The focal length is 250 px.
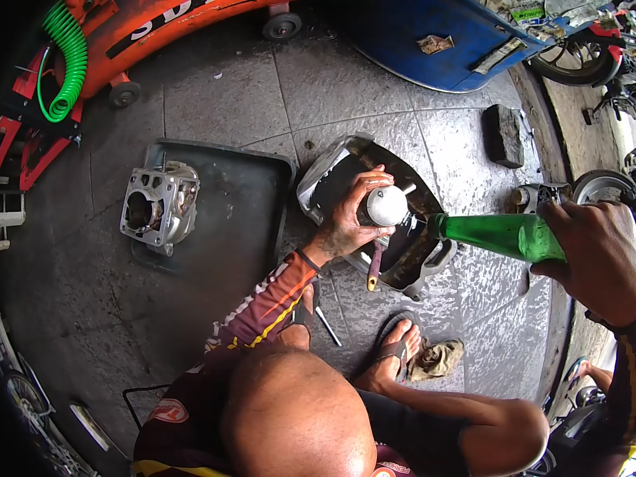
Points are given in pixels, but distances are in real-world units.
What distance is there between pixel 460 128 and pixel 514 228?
480 millimetres

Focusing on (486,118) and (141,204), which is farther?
(486,118)

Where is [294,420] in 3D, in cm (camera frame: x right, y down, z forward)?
(-1.6, 9.4, 10.1)

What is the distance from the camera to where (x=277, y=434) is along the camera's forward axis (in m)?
0.094

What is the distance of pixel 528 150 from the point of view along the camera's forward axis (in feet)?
1.745

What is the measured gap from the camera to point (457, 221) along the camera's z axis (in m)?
0.239

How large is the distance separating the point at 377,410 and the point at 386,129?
56.9cm

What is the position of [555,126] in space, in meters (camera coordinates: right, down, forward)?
(0.986, -0.489, 0.577)

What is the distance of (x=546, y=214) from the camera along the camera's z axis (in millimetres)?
141

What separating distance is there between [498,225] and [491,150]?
0.481 meters

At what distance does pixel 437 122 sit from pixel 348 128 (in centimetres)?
23.3

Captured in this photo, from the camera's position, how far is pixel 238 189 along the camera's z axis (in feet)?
1.587

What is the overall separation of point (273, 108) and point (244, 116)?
2.58 inches

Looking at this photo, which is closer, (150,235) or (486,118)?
(150,235)

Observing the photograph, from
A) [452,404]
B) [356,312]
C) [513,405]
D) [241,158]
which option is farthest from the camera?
[356,312]

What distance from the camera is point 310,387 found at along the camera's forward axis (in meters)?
0.122

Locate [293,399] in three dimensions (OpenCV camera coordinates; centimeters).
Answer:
(-1.6, 8.7, 11.2)

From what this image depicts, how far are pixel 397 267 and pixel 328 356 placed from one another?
26.7cm

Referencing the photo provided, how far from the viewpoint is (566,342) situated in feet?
2.178

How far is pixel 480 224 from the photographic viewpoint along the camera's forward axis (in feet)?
0.696

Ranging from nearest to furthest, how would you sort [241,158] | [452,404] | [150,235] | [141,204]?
[452,404], [150,235], [141,204], [241,158]

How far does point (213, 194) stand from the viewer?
0.480 metres

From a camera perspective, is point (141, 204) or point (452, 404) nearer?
point (452, 404)
